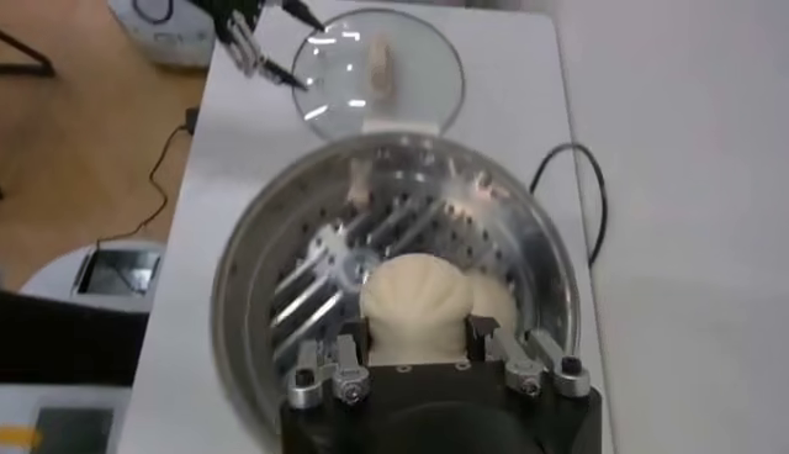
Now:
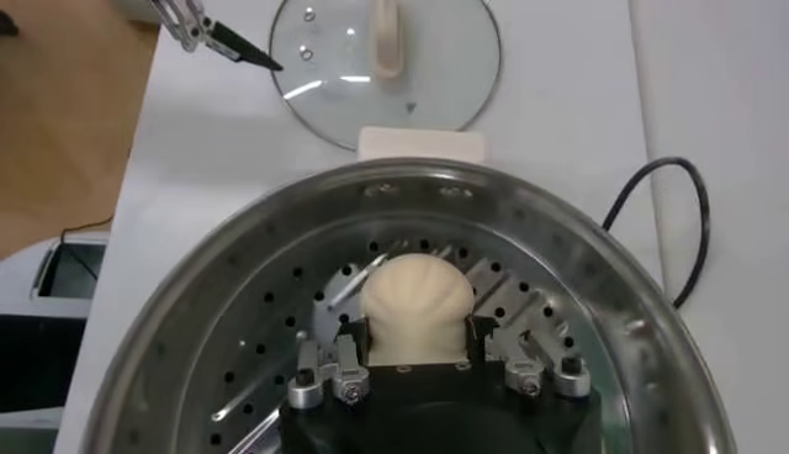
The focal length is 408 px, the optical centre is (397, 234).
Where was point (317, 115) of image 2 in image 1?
[328, 125]
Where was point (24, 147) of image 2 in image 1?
[58, 172]
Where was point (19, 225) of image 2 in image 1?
[52, 239]
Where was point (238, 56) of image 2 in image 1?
[280, 80]
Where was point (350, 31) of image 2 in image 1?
[350, 67]
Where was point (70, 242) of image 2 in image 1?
[105, 248]
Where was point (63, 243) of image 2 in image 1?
[99, 249]
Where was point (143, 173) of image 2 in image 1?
[199, 169]
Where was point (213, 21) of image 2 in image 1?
[266, 57]
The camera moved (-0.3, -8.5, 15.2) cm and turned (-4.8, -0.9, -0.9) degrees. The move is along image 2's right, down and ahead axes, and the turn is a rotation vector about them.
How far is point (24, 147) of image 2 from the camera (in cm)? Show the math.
Same point in image 1: (58, 172)
Lens distortion: small
Corrected for the turn = (58, 172) rotated by (4.8, 0.9, 0.9) degrees = (64, 132)
Disparity in x = 64 - 24 = 40 px
Pixels from centre = 64 - 397 = -333 px
Depth = (focal length * move right - pixels from centre * move ahead) / disparity = (408 * (-0.3) - (-333) * 15.2) / 40 = (-122.4 - (-5061.6)) / 40 = 4939.2 / 40 = 123.5 cm
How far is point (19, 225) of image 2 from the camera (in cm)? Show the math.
Same point in image 1: (52, 239)
Lens distortion: small
Corrected for the turn = (52, 239) rotated by (4.8, 0.9, 0.9) degrees = (62, 200)
Disparity in x = 62 - 19 = 43 px
Pixels from centre = 62 - 397 = -335 px
Depth = (focal length * move right - pixels from centre * move ahead) / disparity = (408 * (-0.3) - (-335) * 15.2) / 43 = (-122.4 - (-5092)) / 43 = 4969.6 / 43 = 115.6 cm
